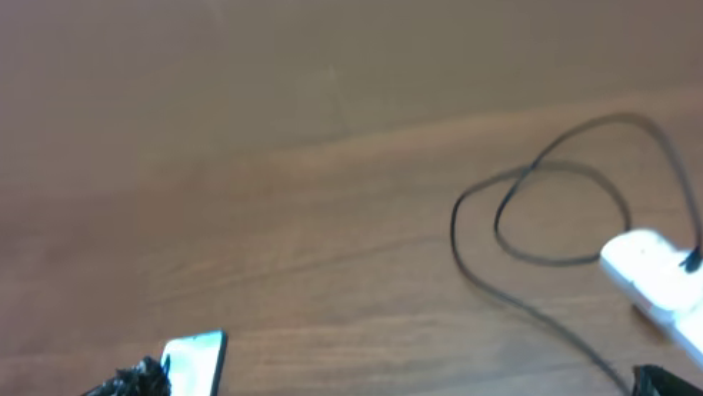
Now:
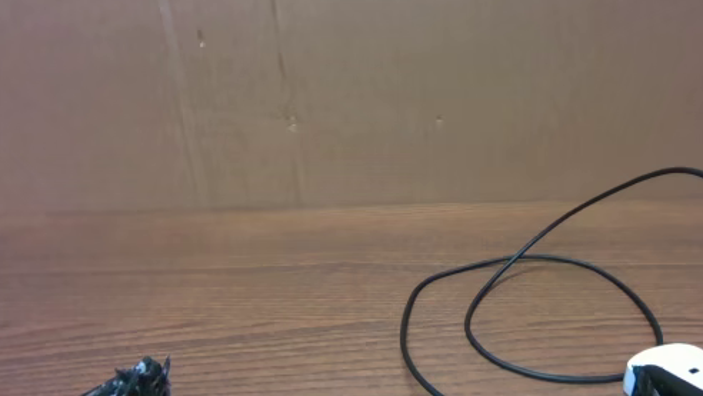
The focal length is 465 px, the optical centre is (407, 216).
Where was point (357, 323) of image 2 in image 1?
[420, 237]
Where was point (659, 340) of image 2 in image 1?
[629, 227]
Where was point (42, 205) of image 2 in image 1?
[144, 162]
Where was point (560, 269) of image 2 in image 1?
[563, 173]
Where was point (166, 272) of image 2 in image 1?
[269, 211]
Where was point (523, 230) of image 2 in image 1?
[534, 138]
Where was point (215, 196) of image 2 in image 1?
[279, 136]
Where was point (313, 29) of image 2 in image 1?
out of view
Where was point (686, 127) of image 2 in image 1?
[673, 25]
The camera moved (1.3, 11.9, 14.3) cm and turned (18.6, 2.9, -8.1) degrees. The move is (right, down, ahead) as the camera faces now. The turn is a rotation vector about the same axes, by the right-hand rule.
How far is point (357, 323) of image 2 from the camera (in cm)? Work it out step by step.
Match in image 1: (420, 237)
Lens distortion: small
Without the rotation = (420, 237) rotated by (-18.6, -2.9, 8.1) degrees = (382, 396)
Shift in y = 396 − 323 = 73 px
Pixels from centre = 396 − 216 = 180 px
Depth = (focal length × move down − pixels from centre × move ahead) ÷ shift = (465 × 11.9 − 180 × 14.3) ÷ 73 = (5533.5 − 2574) ÷ 73 = 2959.5 ÷ 73 = 40.5 cm
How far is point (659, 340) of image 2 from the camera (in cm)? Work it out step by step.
Match in image 1: (629, 227)
Lens distortion: small
Without the rotation = (629, 227) rotated by (-18.6, -2.9, 8.1) degrees = (601, 415)
Shift in y = 415 − 340 = 75 px
Pixels from centre = 415 − 216 = 199 px
Depth = (focal length × move down − pixels from centre × move ahead) ÷ shift = (465 × 11.9 − 199 × 14.3) ÷ 75 = (5533.5 − 2845.7) ÷ 75 = 2687.8 ÷ 75 = 35.8 cm
